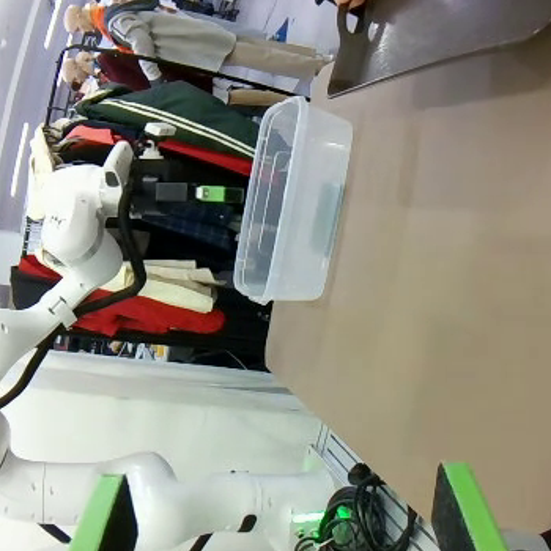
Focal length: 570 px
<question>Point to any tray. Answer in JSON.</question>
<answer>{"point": [463, 11]}</answer>
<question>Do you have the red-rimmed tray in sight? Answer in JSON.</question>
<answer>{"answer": false}</answer>
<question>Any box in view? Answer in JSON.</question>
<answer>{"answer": true}</answer>
